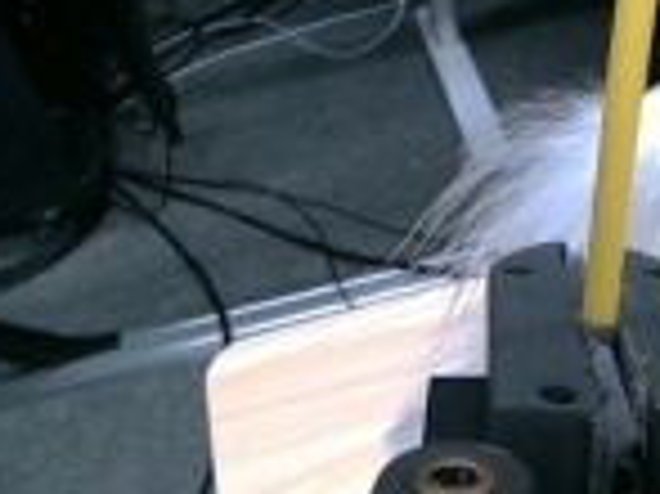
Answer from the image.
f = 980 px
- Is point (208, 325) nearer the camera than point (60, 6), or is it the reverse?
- point (208, 325)
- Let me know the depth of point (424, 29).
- Looks like 1.92 m.
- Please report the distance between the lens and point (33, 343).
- It's about 1.44 m away.
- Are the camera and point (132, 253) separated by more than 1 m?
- yep
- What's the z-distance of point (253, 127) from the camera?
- It's 1.84 m away.
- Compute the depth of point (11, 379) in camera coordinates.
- Depth: 1.47 m.
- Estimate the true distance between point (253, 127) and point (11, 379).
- Just about 0.63 m.
